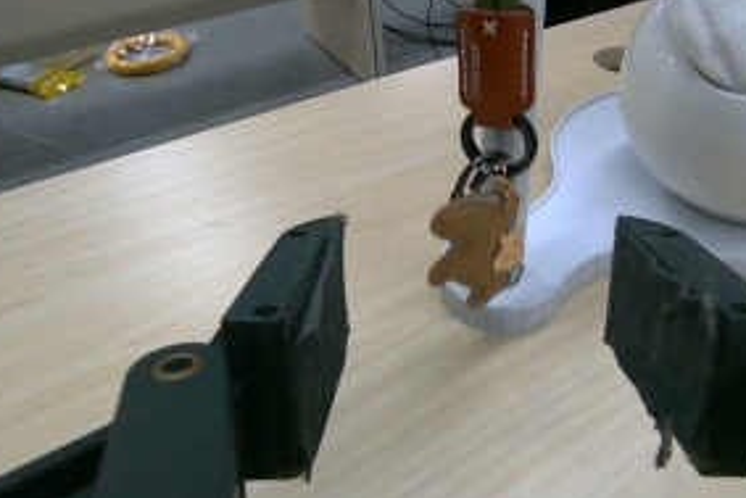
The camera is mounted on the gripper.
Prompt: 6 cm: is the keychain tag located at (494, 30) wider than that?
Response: No

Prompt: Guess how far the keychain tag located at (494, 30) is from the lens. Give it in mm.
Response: 174 mm from the camera.

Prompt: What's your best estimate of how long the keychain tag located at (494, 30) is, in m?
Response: Maybe 0.039 m.

